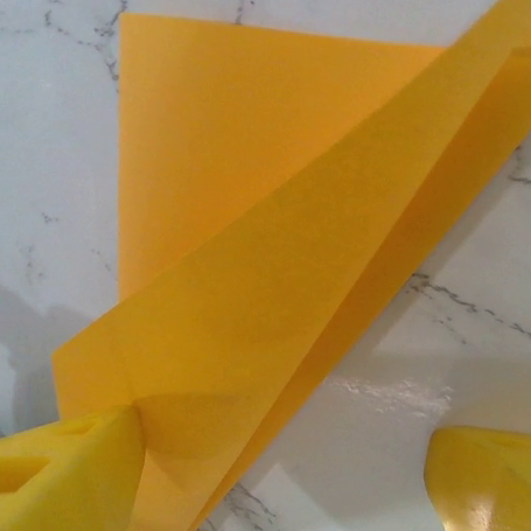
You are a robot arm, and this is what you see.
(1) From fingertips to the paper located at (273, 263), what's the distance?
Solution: roughly 37 millimetres
